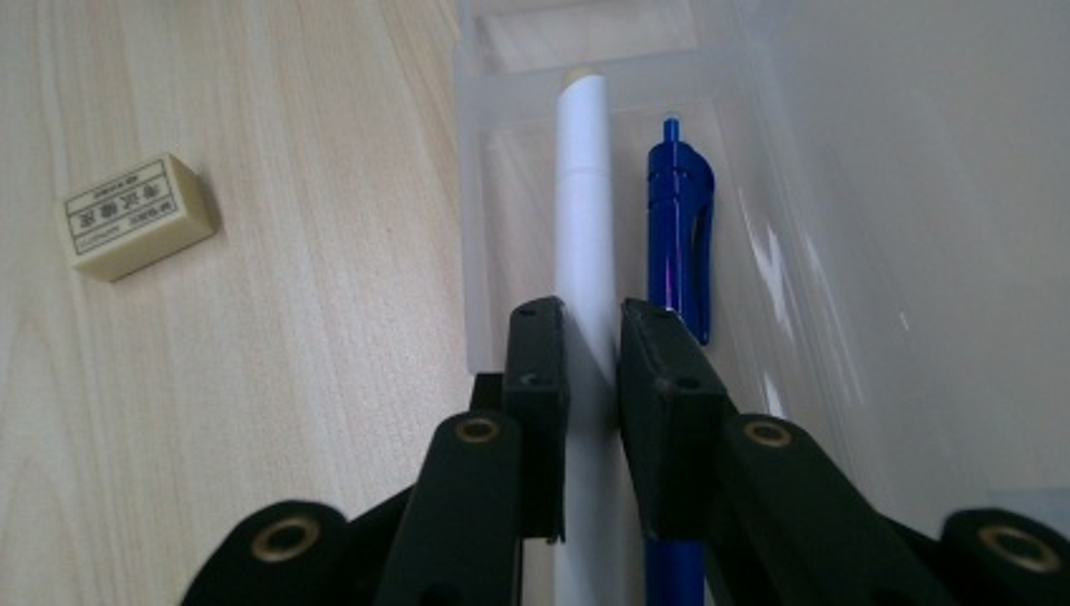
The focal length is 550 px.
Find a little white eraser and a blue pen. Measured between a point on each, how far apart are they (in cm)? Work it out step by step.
Little white eraser: pixel (135, 218), depth ≈ 14.1 cm
Blue pen: pixel (677, 170), depth ≈ 13.3 cm
Difference in the image plane ≈ 13.9 cm
Depth difference = 14.1 - 13.3 = 0.8 cm
Straight-line distance = √(difference in the image plane² + depth difference²) = √(13.9² + 0.8²) = 13.9 cm
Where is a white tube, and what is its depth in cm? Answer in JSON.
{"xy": [596, 569], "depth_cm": 8.5}
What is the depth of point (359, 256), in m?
0.15
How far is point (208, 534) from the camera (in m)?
0.13
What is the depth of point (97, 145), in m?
0.17
